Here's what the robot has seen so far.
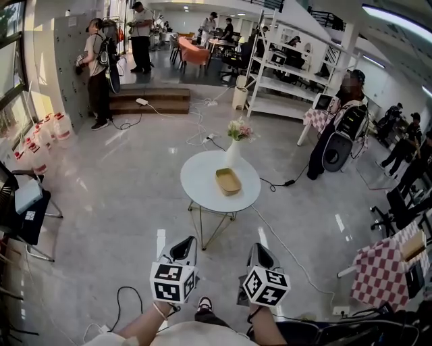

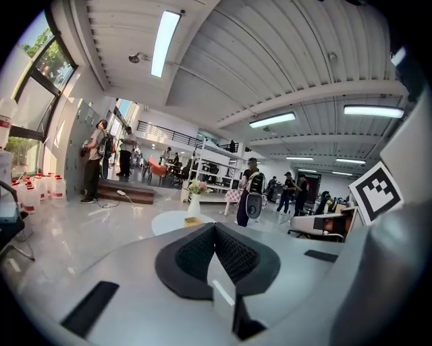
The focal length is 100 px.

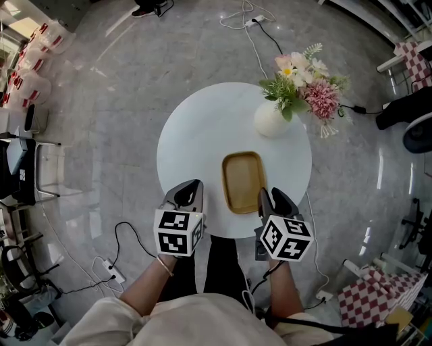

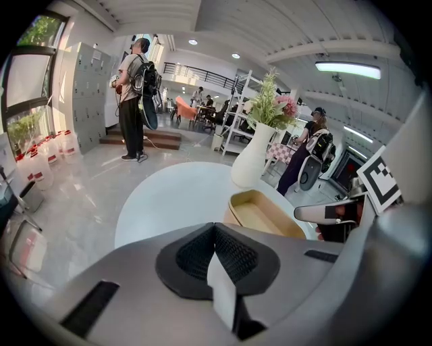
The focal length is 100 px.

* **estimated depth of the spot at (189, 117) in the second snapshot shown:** 287 centimetres
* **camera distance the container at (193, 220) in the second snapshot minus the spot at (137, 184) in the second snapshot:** -192 centimetres
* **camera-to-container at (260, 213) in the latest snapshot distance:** 22 centimetres
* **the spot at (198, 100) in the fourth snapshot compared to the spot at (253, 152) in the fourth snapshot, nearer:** the spot at (253, 152) in the fourth snapshot
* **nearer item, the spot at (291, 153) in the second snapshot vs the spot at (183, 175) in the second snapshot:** the spot at (183, 175) in the second snapshot
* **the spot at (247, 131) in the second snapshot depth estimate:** 358 centimetres
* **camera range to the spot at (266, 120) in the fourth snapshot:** 23 centimetres
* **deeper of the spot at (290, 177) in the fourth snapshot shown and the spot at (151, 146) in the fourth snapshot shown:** the spot at (151, 146) in the fourth snapshot shown
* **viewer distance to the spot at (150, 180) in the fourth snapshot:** 24 centimetres
